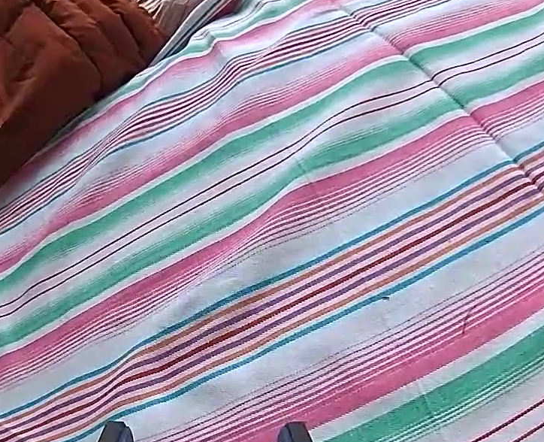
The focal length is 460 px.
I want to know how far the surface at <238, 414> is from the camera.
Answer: It's about 17.7cm away.
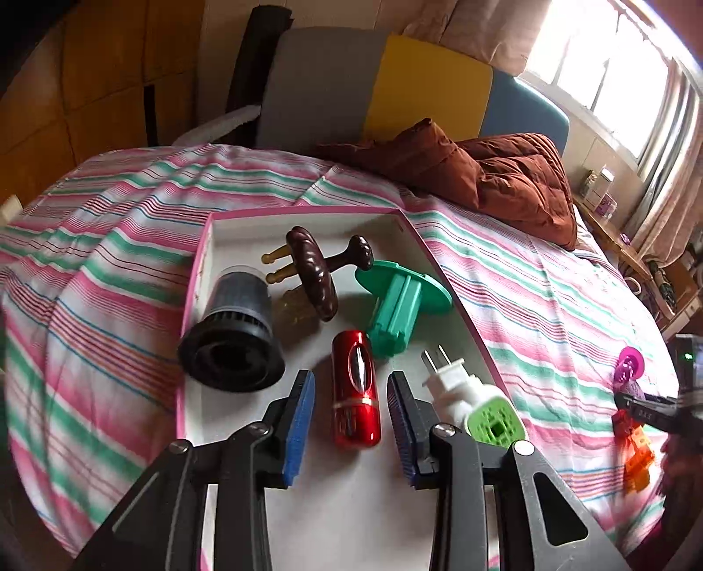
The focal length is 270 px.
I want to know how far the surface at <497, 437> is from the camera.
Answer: It's about 11.6cm away.
